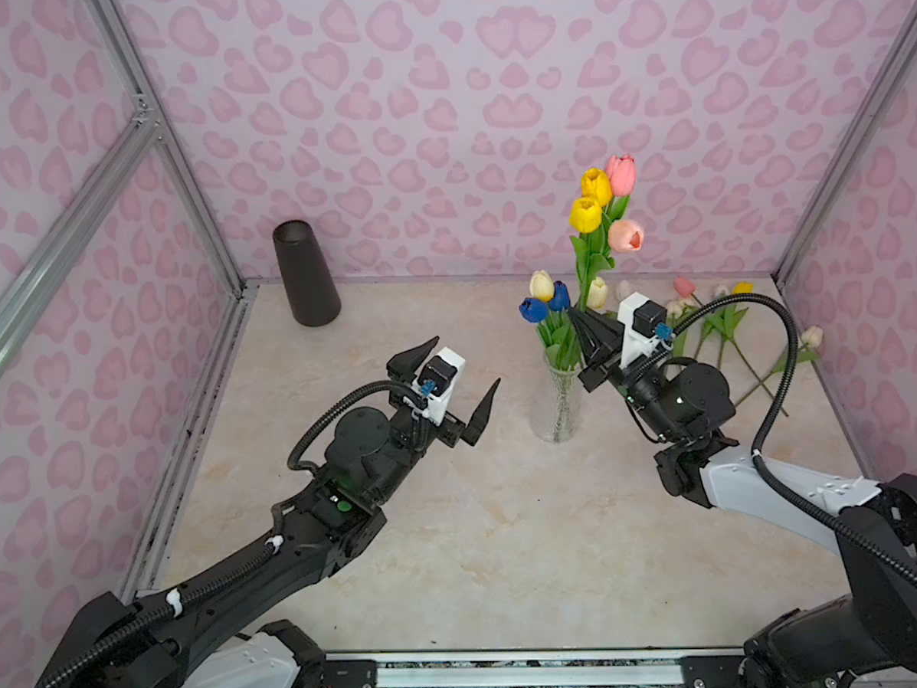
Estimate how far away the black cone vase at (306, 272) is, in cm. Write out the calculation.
Actual span ≈ 22.6 cm
Endpoints: (291, 217), (322, 326)
Span in pixels = √((322 − 291)² + (326 − 217)²) = 113 px
Focal length ≈ 570 px
Distance = focal length × actual span / span in pixels = 570 × 22.6 / 113 = 114.0 cm
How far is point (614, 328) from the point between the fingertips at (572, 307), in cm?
6.8
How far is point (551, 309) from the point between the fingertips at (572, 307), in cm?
6.9
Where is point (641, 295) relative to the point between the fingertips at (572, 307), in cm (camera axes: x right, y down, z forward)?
6.5, -1.1, -9.7
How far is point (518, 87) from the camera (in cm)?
94.8
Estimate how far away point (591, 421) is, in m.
1.011
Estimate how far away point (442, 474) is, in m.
0.950
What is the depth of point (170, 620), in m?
0.442
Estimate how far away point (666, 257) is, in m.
1.227
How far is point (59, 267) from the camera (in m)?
0.720
